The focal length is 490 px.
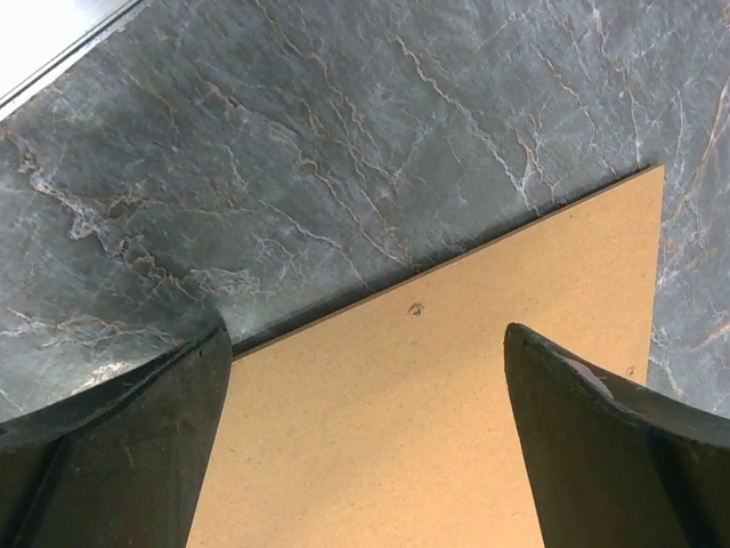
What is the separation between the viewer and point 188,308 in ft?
0.463

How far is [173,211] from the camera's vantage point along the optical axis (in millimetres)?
129

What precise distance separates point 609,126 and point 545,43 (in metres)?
0.044

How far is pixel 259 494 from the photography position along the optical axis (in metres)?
0.180

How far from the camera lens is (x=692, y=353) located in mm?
268

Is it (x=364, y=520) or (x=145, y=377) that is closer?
(x=145, y=377)

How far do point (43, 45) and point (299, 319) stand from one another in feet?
0.311

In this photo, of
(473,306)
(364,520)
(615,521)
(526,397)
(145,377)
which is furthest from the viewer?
(364,520)

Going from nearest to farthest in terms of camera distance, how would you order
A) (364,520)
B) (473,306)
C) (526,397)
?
(526,397)
(473,306)
(364,520)

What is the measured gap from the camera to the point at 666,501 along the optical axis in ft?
0.220

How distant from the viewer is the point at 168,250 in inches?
5.20

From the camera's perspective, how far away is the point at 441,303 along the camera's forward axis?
176 millimetres

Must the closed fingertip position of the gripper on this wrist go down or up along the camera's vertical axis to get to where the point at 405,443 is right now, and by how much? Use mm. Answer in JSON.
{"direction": "down", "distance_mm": 50}

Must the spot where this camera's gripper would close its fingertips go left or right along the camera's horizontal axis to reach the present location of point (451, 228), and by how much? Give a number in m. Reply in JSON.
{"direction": "right", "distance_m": 0.030}

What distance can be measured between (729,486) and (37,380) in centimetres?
15.2

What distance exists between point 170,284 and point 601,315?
180 millimetres

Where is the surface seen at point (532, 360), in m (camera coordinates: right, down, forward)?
(0.041, 0.021, 0.121)

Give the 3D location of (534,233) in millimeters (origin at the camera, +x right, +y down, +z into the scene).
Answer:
(62, -15, 181)

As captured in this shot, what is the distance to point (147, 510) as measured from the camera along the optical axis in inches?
3.75

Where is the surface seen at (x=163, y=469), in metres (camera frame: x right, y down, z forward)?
(-0.042, 0.041, 0.102)

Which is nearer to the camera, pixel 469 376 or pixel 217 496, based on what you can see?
pixel 217 496

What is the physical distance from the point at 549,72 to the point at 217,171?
108mm

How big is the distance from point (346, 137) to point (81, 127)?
65 millimetres

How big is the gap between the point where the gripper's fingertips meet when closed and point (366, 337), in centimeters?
2.0

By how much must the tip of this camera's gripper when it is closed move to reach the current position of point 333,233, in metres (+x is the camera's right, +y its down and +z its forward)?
(-0.009, -0.031, 0.000)

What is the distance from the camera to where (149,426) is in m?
0.097
